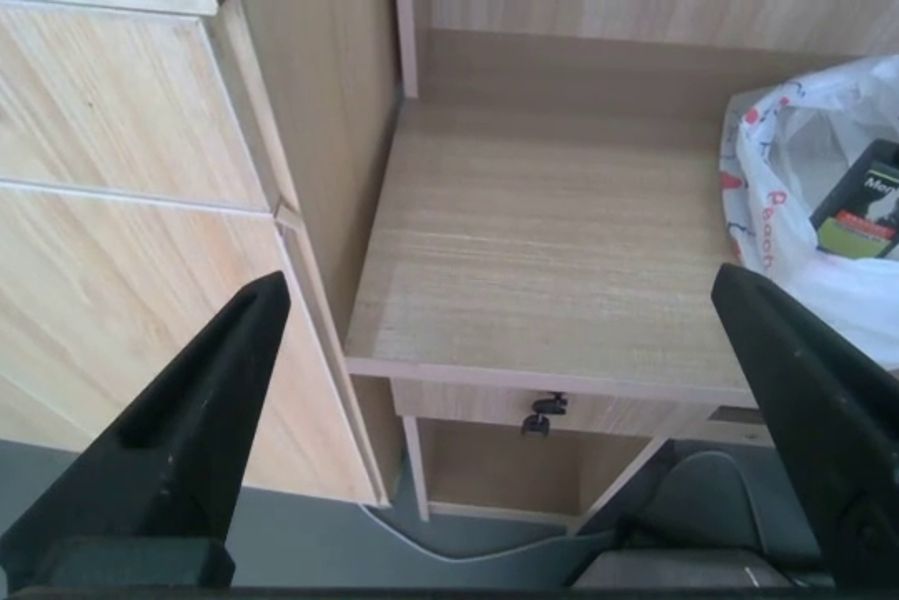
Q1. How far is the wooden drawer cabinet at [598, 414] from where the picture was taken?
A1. 513 mm

